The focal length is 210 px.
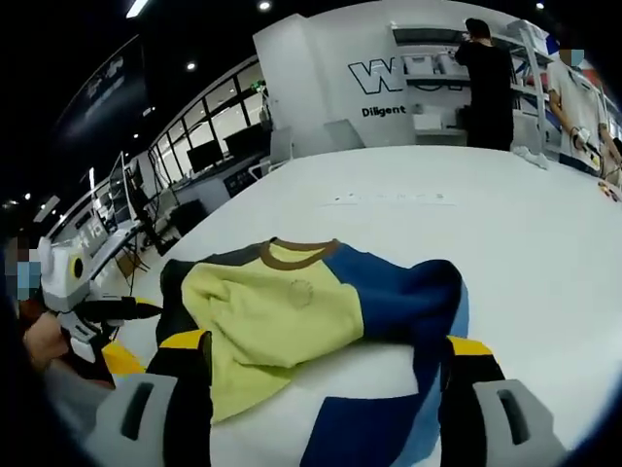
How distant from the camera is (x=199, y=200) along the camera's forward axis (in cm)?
209.0

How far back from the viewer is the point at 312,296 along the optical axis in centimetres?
20.1

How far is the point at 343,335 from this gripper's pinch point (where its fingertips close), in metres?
0.040

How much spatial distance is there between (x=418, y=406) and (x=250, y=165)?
8.193ft

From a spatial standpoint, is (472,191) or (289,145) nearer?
(472,191)

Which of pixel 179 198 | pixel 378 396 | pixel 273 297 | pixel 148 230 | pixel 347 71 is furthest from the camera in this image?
pixel 179 198

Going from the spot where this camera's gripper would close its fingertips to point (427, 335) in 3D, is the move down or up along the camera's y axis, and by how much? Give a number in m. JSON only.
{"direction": "down", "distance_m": 0.022}

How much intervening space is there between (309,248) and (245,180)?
2.130 metres

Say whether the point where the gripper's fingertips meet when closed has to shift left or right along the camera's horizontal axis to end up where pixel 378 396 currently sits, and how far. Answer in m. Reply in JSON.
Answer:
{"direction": "right", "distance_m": 0.036}

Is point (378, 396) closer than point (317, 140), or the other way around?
point (378, 396)

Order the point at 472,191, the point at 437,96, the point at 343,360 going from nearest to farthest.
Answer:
1. the point at 343,360
2. the point at 472,191
3. the point at 437,96

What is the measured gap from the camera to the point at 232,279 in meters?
0.276

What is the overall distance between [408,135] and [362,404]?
2.587 metres

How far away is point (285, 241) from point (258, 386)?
25.0cm

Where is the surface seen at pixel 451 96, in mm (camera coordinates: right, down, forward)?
(1479, -1679, 1535)

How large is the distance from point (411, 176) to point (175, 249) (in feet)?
2.310

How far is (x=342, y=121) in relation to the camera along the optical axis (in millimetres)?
1766

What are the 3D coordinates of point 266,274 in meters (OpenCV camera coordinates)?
(-0.070, 0.040, 0.253)

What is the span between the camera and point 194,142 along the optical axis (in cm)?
356.5

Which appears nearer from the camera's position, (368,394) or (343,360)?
(368,394)

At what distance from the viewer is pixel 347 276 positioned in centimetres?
25.2

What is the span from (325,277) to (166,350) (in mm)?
211

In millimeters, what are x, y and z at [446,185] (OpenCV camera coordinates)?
(295, -138, 408)

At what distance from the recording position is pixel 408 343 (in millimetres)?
165

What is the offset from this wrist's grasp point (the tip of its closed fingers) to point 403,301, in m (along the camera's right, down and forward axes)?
(0.062, -0.004, 0.041)

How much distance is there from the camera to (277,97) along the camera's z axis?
2.017 metres

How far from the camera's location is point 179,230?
211.6 cm
